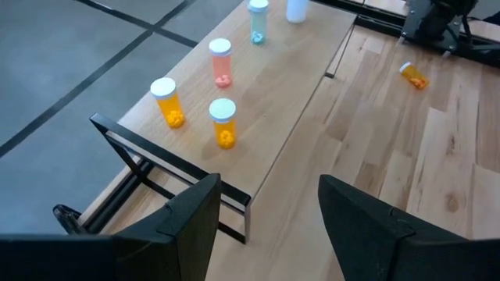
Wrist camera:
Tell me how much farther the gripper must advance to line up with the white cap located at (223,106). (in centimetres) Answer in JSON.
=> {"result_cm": 15.2}
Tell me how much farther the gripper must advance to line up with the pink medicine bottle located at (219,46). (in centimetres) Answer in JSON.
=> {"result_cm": 22.7}
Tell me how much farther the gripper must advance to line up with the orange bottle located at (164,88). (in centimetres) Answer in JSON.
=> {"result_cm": 17.1}
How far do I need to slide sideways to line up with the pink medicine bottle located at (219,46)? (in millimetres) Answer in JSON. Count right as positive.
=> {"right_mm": -49}
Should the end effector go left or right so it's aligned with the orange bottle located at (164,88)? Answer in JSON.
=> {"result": "left"}
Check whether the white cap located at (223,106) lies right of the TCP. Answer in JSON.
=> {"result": false}
